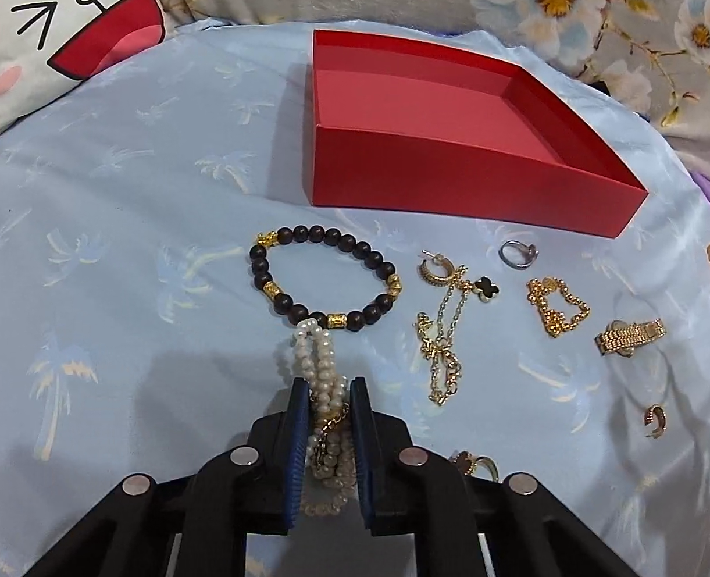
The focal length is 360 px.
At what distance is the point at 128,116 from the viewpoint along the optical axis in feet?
0.803

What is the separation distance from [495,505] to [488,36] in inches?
22.42

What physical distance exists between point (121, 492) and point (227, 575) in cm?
3.4

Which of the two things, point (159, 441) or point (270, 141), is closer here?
point (159, 441)

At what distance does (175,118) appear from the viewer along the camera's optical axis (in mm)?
244

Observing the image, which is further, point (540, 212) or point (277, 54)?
point (277, 54)

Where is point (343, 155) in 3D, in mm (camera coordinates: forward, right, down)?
(169, -5, -66)

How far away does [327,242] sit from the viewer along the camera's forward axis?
175 millimetres

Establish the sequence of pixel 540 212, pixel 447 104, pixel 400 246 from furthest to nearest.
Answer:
pixel 447 104, pixel 540 212, pixel 400 246

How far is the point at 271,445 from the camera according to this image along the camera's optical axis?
83mm

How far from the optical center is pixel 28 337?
11.5 cm

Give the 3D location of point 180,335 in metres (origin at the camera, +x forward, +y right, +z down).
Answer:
(0.133, -0.071, 0.019)

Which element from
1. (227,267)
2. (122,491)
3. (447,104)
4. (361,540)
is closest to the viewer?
(122,491)

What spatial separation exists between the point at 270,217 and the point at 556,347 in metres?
0.162

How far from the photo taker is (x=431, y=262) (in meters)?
0.180

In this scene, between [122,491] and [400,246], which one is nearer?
[122,491]

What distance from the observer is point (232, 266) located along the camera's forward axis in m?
0.159

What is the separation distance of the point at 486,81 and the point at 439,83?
2.32 inches

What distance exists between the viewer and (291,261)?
166 mm

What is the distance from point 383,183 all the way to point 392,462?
0.145 metres

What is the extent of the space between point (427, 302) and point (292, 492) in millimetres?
112

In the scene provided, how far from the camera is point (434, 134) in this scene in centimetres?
26.9

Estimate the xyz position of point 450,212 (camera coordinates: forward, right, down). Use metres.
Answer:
(0.204, 0.057, -0.045)
